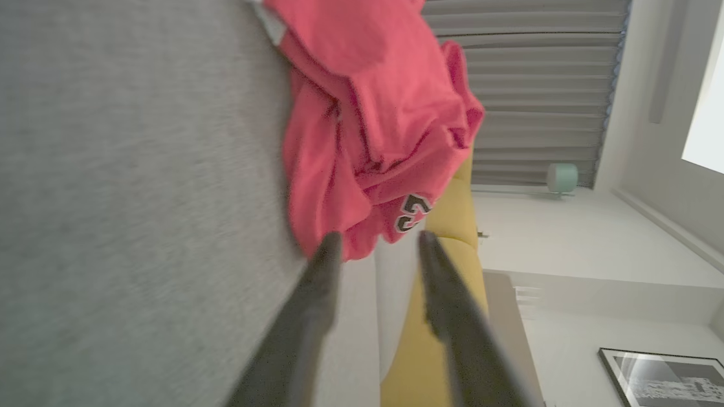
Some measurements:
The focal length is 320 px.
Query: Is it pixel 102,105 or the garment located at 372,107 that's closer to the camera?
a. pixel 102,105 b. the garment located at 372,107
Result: a
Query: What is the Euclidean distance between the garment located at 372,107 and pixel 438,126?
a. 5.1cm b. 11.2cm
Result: a
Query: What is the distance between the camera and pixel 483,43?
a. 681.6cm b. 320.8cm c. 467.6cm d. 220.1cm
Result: b
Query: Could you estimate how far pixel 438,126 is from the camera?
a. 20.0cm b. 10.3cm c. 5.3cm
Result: a
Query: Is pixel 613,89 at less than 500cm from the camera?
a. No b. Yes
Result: b
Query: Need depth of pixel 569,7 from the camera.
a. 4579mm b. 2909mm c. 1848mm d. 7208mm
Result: b
